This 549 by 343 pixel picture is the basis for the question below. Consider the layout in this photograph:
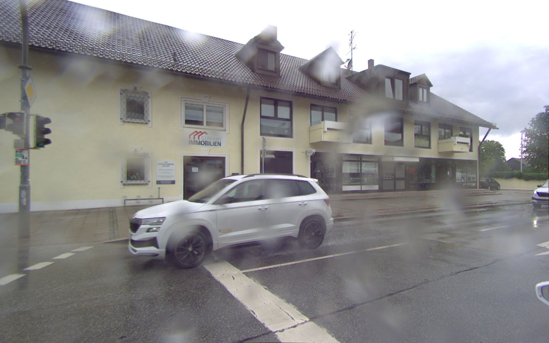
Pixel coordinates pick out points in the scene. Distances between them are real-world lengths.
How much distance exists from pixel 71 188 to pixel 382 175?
18.8 m

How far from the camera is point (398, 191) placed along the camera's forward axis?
19989 millimetres

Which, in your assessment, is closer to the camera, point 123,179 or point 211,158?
point 123,179

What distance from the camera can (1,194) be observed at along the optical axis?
10624 millimetres

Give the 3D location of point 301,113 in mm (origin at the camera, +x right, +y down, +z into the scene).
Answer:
(1522, -3572, 17353)

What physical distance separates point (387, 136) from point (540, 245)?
1840 centimetres

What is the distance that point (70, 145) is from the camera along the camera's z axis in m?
11.7

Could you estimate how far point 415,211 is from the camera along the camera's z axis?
12561 mm

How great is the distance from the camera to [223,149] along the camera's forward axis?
1491cm

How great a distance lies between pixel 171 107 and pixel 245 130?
3942mm

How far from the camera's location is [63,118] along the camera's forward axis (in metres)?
11.6

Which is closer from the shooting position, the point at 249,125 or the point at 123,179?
the point at 123,179

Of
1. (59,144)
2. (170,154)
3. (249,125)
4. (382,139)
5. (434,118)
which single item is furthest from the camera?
(434,118)

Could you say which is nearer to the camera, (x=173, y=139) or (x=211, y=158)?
(x=173, y=139)

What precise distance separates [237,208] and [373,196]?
14346 millimetres

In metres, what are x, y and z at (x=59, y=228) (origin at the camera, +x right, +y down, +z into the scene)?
(-8.86, 2.14, 11.48)

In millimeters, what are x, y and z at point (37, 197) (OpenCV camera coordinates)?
(-9457, 893, 11116)

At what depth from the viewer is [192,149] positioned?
46.3 feet

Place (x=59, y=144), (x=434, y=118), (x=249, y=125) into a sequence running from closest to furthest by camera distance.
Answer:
(x=59, y=144)
(x=249, y=125)
(x=434, y=118)

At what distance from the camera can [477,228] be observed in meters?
8.28

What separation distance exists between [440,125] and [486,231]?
20.8 metres

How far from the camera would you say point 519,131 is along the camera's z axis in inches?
1545

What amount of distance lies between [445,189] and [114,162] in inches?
921
